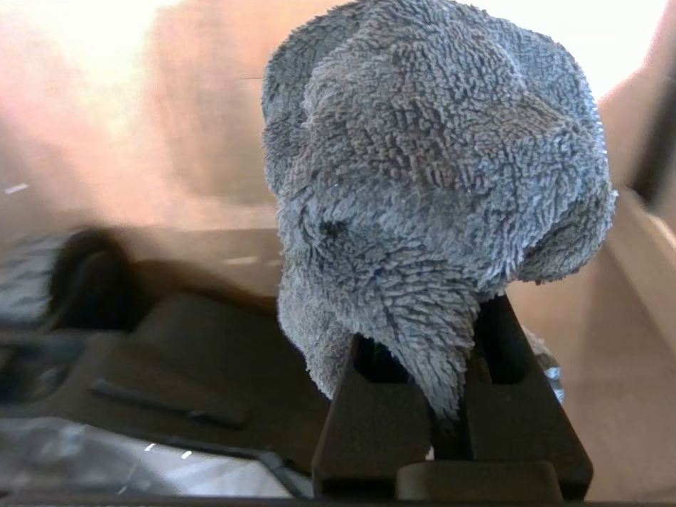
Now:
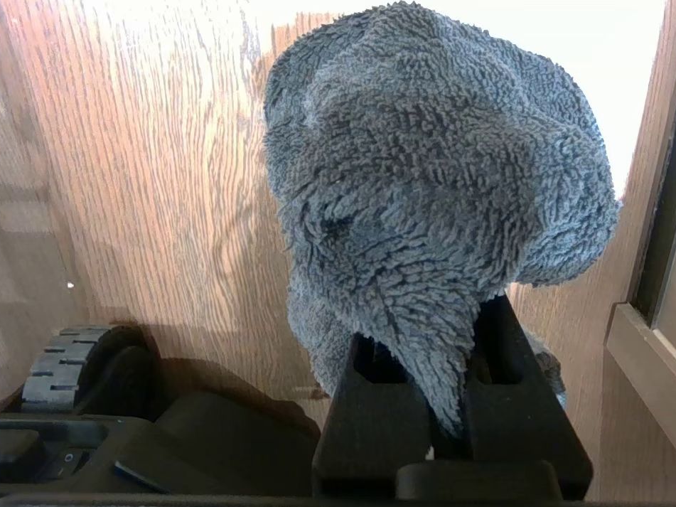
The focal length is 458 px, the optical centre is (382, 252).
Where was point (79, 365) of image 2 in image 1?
[47, 275]
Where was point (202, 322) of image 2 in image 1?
[175, 221]
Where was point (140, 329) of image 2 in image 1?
[105, 232]
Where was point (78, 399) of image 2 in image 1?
[52, 309]
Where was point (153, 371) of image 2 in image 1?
[126, 275]
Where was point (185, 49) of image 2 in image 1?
out of view
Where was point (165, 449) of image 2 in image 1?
[149, 361]
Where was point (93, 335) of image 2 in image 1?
[55, 243]
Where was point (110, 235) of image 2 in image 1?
[51, 128]
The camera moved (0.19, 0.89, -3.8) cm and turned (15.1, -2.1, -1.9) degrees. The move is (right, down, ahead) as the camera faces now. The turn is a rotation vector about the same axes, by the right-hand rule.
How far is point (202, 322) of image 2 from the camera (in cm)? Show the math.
Same point in image 1: (175, 221)
Lens distortion: small
Corrected for the turn = (175, 221) rotated by (-15.1, 2.1, 1.9) degrees = (191, 336)
Disparity in y = 336 − 322 = 14 px
Pixels from centre = 336 − 252 = 84 px
Depth = (focal length × move down − pixels from centre × move ahead) / disparity = (458 × 0.89 − 84 × (-3.8)) / 14 = (407.62 − (-319.2)) / 14 = 726.82 / 14 = 51.9 cm
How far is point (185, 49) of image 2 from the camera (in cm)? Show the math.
Same point in image 1: out of view, so can't triangulate
Depth ≈ 41.3 cm
